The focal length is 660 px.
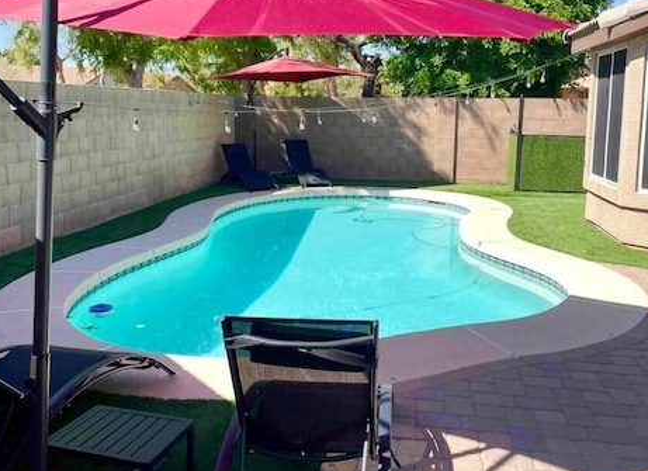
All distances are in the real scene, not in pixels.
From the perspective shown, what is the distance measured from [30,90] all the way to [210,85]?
1338 cm

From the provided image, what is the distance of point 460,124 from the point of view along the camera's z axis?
53.5 feet

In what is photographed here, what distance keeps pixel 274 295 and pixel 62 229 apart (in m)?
3.31

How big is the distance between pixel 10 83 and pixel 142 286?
2766mm

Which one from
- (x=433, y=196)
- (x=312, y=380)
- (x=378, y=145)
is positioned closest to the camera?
(x=312, y=380)

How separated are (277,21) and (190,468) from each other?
7.36 ft

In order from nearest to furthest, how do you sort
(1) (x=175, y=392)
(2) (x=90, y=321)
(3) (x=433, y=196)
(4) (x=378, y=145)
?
(1) (x=175, y=392) < (2) (x=90, y=321) < (3) (x=433, y=196) < (4) (x=378, y=145)

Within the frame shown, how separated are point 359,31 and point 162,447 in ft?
7.14

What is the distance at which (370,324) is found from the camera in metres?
3.05

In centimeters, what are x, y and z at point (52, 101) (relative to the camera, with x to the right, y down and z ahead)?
(-92, -45, 221)

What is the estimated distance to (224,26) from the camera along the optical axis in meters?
2.87

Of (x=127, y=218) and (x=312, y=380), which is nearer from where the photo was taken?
(x=312, y=380)

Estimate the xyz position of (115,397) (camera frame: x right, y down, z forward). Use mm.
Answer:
(-1342, 1040, 4286)

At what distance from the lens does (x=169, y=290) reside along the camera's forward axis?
26.7 ft

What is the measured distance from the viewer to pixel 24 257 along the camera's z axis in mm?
7735

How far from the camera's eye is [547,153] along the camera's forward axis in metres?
14.1

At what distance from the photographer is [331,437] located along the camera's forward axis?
3101mm

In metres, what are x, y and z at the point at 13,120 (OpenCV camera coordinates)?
(-3.70, -1.37, 7.76)

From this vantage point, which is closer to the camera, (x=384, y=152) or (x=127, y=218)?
(x=127, y=218)

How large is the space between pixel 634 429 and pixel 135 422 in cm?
291

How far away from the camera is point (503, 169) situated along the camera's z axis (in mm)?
16331

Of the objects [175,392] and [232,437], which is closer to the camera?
[232,437]

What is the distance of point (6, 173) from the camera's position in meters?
7.72
